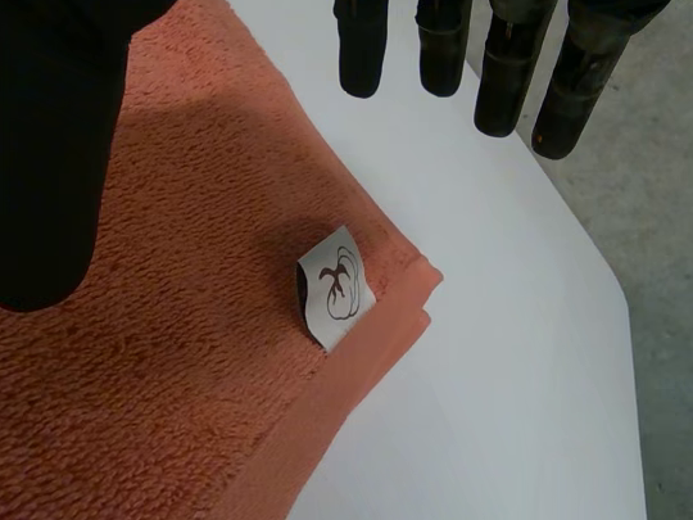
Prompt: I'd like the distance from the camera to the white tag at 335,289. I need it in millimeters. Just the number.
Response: 178

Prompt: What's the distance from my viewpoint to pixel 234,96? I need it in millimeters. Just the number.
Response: 198

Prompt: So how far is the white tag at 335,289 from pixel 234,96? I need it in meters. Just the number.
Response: 0.09

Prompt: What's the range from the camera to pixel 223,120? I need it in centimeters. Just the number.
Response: 19

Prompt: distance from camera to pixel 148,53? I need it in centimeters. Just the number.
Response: 17

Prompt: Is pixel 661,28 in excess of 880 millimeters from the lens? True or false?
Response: false

